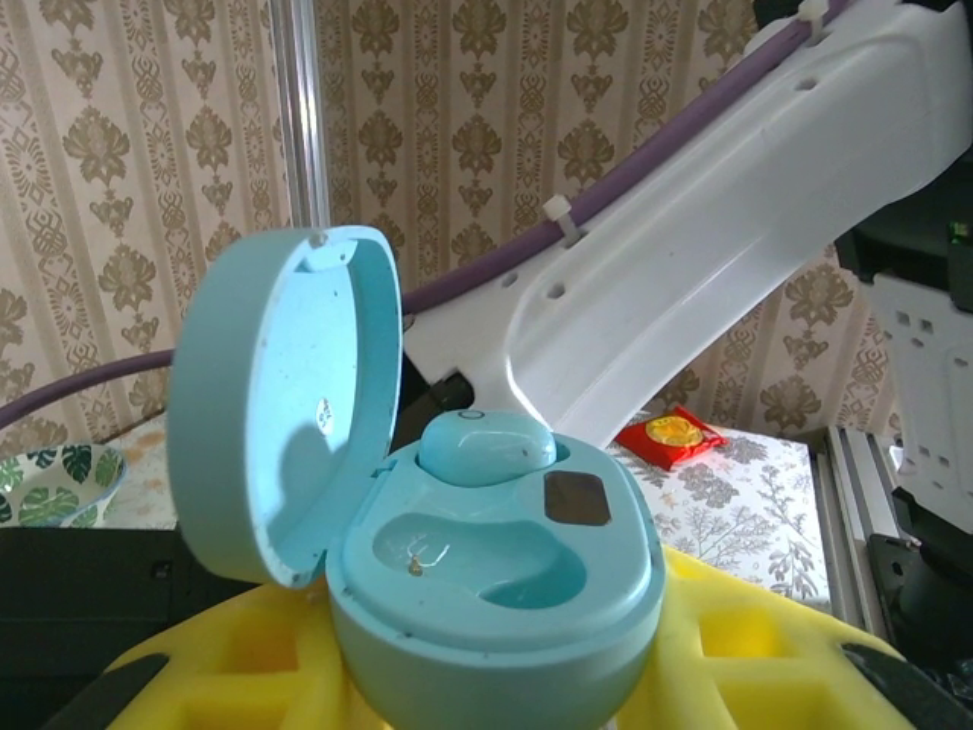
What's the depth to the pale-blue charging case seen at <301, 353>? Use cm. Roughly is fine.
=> 8 centimeters from the camera.
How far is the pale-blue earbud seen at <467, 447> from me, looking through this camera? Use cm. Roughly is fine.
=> Approximately 9 centimeters.
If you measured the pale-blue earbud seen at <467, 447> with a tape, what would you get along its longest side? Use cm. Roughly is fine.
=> Probably 2 centimeters.
